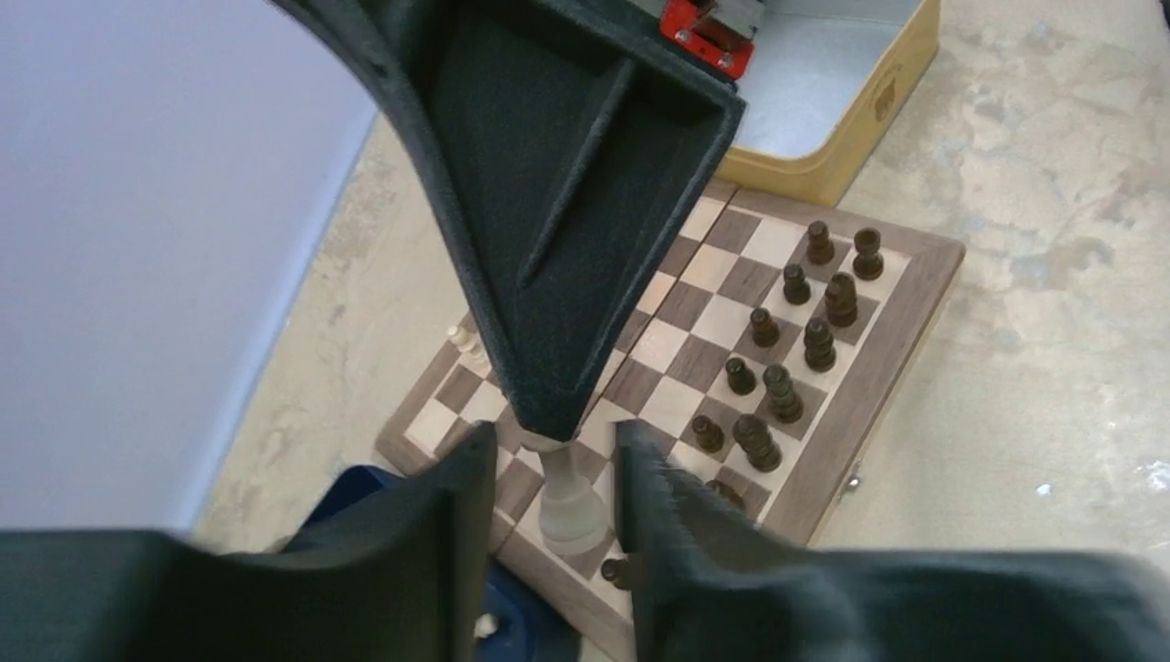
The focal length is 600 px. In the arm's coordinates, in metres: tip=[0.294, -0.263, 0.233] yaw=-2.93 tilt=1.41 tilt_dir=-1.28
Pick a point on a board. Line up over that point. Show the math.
Board: at (741, 237)
Where the gripper would land: (562, 436)
Error right in the image ≈ 0.029 m
Error up in the image ≈ 0.203 m
Image right, in the arm's axes = (cos(yaw), sin(yaw)) = (cos(-2.93), sin(-2.93)) = (-0.978, -0.210)
Image up, in the arm's axes = (-sin(yaw), cos(yaw)) = (0.210, -0.978)
Move = error right × image right + error up × image up = 0.029 × (-0.978, -0.210) + 0.203 × (0.210, -0.978) = (0.014, -0.205) m
New position = tip + move = (0.294, -0.263) + (0.014, -0.205) = (0.308, -0.468) m
Distance to move = √(0.014² + (-0.205)²) = 0.205 m
Lined up already (within 0.02 m)? 0.205 ≥ 0.02, so no
